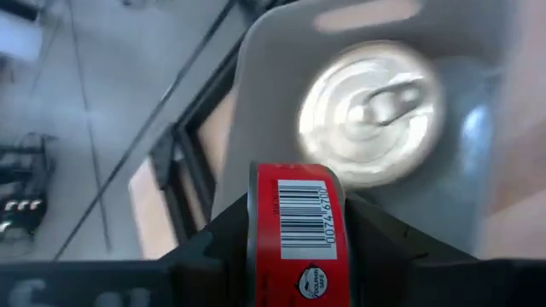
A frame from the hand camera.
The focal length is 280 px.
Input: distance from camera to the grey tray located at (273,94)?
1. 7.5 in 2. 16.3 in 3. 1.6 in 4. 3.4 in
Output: 1. 7.5 in
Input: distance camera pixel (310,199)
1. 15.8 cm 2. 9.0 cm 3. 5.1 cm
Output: 2. 9.0 cm
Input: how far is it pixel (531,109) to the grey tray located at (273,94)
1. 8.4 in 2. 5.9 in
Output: 2. 5.9 in
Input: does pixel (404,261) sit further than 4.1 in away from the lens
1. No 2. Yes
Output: 1. No
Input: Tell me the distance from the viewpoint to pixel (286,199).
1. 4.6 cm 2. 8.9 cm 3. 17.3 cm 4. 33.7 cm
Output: 2. 8.9 cm
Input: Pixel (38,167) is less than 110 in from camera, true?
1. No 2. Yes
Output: 1. No
